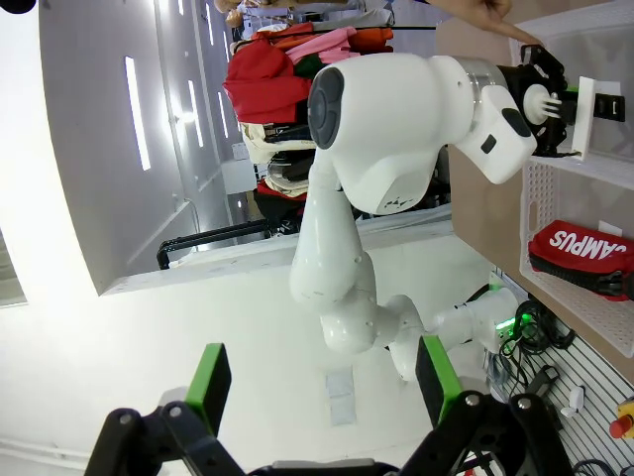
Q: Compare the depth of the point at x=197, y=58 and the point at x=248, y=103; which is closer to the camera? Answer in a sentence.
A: Of the point at x=248, y=103 and the point at x=197, y=58, the one nearer the lens is the point at x=248, y=103.
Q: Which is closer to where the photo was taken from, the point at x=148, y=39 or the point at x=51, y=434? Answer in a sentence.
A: From the camera's viewpoint, the closer of the point at x=148, y=39 and the point at x=51, y=434 is the point at x=51, y=434.
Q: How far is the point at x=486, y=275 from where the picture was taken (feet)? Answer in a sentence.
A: The z-distance from the camera to the point at x=486, y=275 is 7.1 feet.
